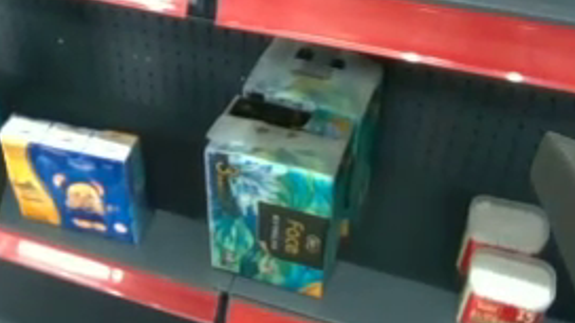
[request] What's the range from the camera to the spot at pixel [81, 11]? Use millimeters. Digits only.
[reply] 931
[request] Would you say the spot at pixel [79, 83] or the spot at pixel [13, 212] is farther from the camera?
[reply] spot at pixel [79, 83]
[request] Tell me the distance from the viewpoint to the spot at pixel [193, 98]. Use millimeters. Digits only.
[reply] 965
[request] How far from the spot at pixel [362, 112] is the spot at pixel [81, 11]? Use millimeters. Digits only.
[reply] 438
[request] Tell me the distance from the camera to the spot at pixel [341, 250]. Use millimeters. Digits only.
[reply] 829
